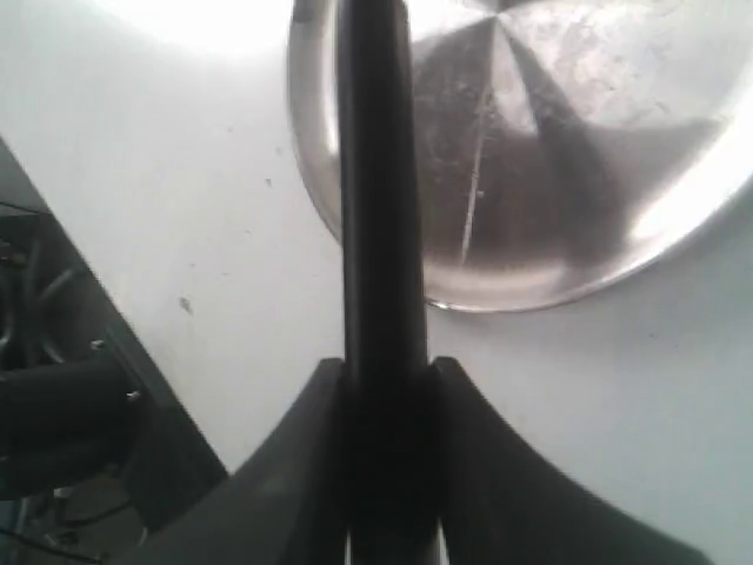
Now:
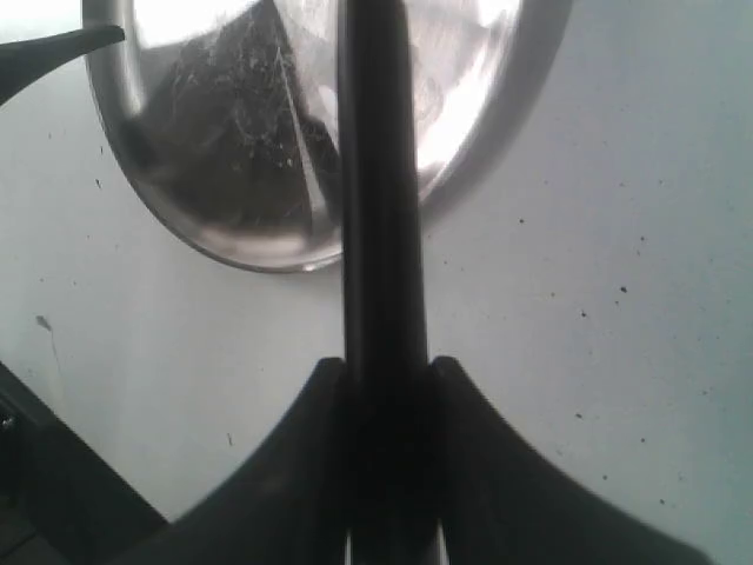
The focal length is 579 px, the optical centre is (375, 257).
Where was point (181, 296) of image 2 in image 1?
[331, 309]
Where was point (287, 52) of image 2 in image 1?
[503, 80]
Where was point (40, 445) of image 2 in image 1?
[158, 423]
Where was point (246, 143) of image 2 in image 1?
[435, 167]
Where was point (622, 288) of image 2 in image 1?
out of view
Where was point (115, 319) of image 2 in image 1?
[258, 317]
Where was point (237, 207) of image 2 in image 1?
hidden
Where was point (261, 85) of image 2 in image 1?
[466, 110]
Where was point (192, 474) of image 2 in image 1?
hidden
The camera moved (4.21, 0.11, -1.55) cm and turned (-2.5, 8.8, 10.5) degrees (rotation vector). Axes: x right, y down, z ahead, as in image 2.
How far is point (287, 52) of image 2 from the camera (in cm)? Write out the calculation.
Same point in image 1: (503, 80)
Lens distortion: small
With the camera's turn undone = (503, 80) rotated by (2.5, -8.8, -10.5) degrees = (377, 43)
Parallax in x = 377 - 287 = 90 px
Pixels from centre = 377 - 375 = 2 px
Depth = (focal length * move right - pixels from centre * move ahead) / parallax = (579 * 4.21 - 2 * (-1.55)) / 90 = (2437.59 - (-3.1)) / 90 = 2440.69 / 90 = 27.1 cm
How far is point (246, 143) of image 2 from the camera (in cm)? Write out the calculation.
Same point in image 1: (435, 167)
Lens distortion: small
With the camera's turn undone = (435, 167) rotated by (2.5, -8.8, -10.5) degrees = (327, 140)
Parallax in x = 327 - 246 = 81 px
Pixels from centre = 327 - 375 = -48 px
Depth = (focal length * move right - pixels from centre * move ahead) / parallax = (579 * 4.21 - (-48) * (-1.55)) / 81 = (2437.59 - 74.4) / 81 = 2363.19 / 81 = 29.2 cm
